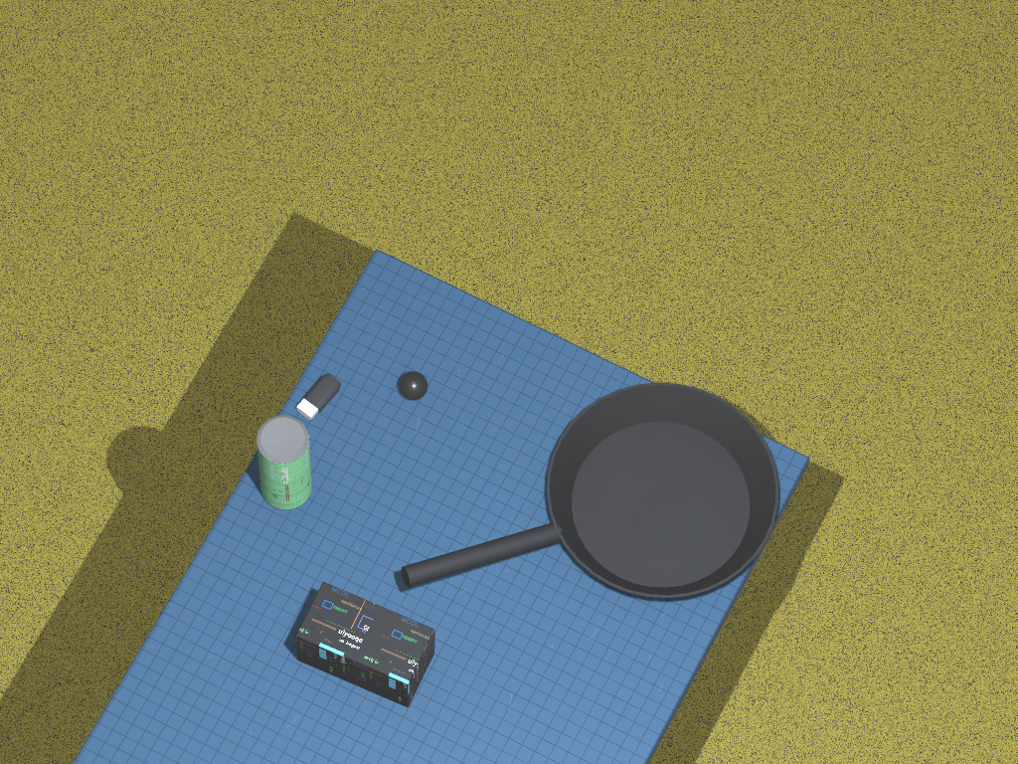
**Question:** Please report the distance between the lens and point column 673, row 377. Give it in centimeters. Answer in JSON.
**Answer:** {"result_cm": 558}

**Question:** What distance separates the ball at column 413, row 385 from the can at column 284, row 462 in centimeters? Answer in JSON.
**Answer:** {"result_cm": 21}

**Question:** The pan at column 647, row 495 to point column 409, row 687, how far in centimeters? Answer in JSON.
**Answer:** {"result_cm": 34}

